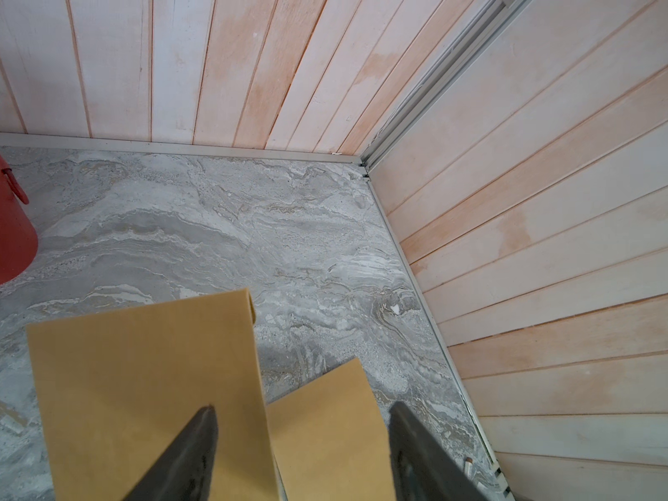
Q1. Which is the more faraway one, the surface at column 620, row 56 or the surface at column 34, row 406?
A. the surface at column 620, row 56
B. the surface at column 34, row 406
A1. A

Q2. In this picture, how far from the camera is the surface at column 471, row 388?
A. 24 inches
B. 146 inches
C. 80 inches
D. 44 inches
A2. A

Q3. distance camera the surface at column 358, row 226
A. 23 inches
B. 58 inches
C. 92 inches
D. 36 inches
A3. A

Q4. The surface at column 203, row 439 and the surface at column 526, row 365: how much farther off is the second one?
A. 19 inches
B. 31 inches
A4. A

